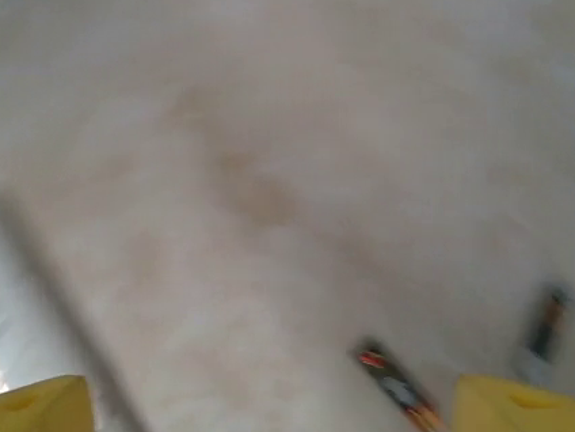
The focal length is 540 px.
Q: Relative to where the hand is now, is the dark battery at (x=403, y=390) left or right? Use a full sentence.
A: To bring the tool in line with the dark battery at (x=403, y=390), nudge it right.
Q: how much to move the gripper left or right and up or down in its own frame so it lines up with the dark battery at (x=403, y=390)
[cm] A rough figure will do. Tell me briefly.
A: The gripper should go 5 centimetres right and 8 centimetres down.
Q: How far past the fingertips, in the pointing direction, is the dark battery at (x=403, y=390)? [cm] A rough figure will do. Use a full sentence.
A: The along-axis distance from the fingertips to the dark battery at (x=403, y=390) works out to 8 centimetres.
